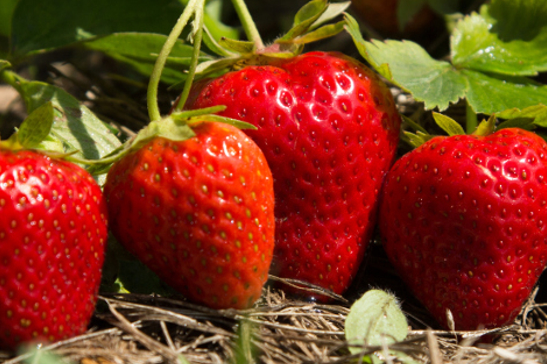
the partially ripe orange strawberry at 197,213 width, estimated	0.027 m
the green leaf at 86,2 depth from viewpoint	0.234 m
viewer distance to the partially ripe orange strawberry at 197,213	0.185 m
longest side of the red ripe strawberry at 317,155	0.043 m
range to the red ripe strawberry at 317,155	0.200 m
